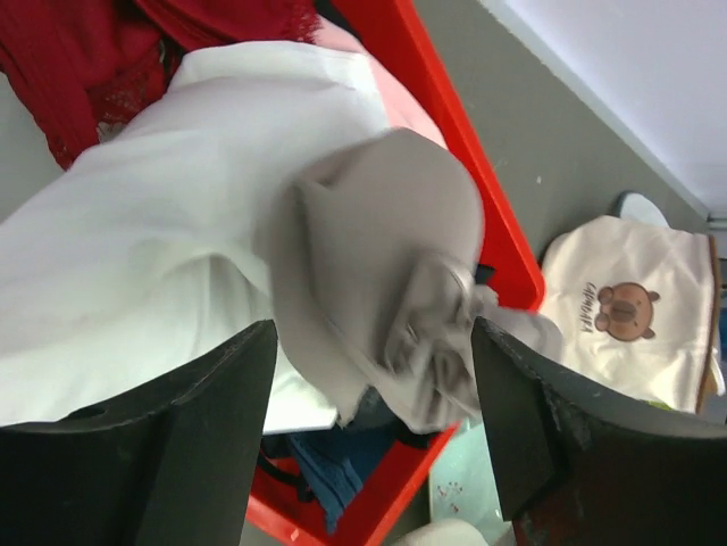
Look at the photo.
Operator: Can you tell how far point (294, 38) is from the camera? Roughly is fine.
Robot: about 228 millimeters
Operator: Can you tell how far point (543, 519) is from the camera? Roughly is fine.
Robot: about 86 millimeters
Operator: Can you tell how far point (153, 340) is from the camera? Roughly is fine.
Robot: about 176 millimeters
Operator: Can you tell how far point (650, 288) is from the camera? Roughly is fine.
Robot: about 457 millimeters
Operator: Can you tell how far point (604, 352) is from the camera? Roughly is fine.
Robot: about 479 millimeters
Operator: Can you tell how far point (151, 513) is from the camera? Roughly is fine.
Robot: about 69 millimeters
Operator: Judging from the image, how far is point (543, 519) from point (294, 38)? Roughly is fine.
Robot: about 233 millimeters
